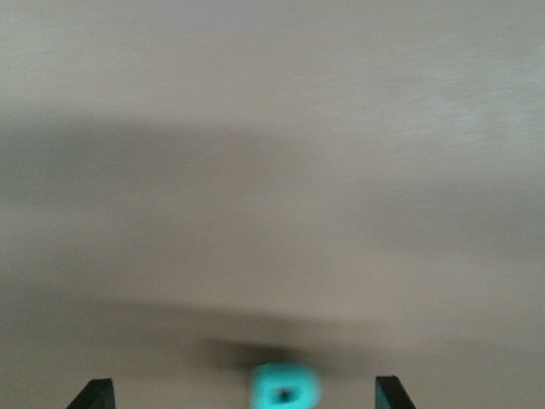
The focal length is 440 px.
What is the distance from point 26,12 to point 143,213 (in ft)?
0.291

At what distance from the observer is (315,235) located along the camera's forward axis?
18.5cm

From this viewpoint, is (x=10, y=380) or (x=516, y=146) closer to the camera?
(x=516, y=146)

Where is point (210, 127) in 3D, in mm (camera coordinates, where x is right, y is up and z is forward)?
(-25, 30, 178)

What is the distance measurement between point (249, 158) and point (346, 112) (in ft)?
0.140

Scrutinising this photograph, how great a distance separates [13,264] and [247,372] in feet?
0.369

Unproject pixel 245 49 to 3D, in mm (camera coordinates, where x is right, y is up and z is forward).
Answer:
(-10, 60, 173)

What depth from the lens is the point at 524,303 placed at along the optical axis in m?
0.188

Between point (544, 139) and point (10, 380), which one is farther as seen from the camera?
point (10, 380)

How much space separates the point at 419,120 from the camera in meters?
0.176

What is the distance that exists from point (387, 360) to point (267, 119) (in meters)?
0.117

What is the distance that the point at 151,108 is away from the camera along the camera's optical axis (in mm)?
177

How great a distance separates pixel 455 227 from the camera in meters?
0.183

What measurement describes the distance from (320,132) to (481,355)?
12.2 centimetres

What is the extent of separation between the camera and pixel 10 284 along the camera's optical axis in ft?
0.625

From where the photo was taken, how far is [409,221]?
0.600ft

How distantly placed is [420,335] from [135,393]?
0.429 ft

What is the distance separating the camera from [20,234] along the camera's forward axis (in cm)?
18.7

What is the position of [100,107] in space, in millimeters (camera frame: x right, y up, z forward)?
(-68, 39, 177)

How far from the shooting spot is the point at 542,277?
0.610 ft
